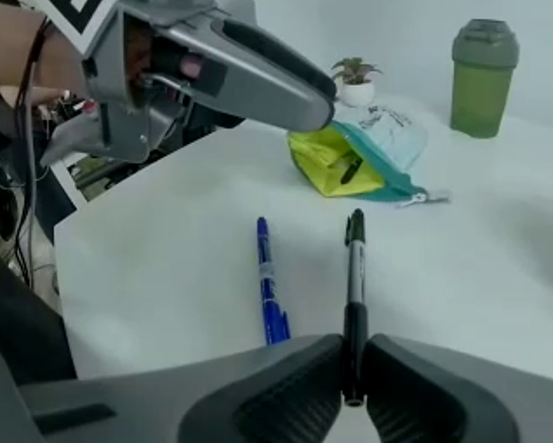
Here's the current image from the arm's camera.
Quick one: pixel [543, 171] or pixel [513, 264], which is farther out from the camera?
Pixel [543, 171], I'd say.
So how far away from us is pixel [550, 212] in this picture? Roughly is fine.
I'd estimate 0.15 metres.
Which one's nearer, pixel [235, 304] or pixel [143, 119]?
Closer: pixel [143, 119]
distance pixel [513, 264] and pixel [435, 233]
Roughly is fine.
About 0.07 metres.
Depth of pixel [435, 233] from the viewer? Roughly is fine.
I'd estimate 0.18 metres.
